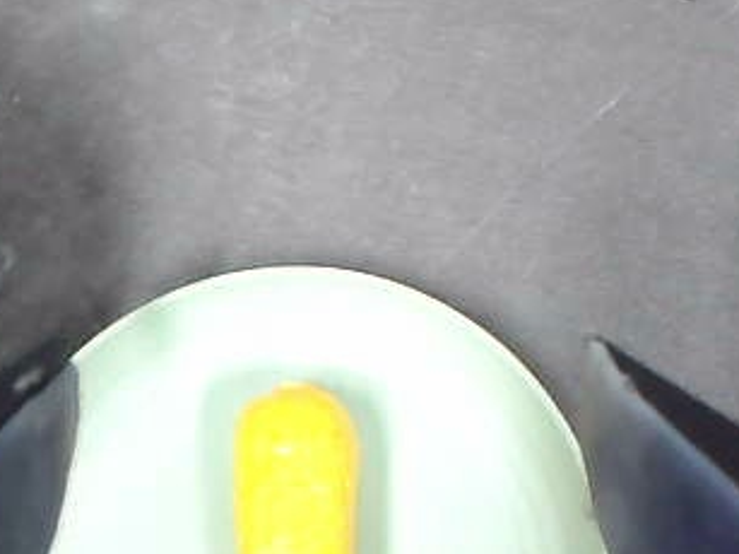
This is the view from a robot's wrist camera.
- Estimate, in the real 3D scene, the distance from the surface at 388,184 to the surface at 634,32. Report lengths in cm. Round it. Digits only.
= 13
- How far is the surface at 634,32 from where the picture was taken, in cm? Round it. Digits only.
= 46
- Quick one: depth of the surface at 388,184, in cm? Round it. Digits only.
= 43
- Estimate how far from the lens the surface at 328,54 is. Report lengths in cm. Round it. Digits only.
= 46
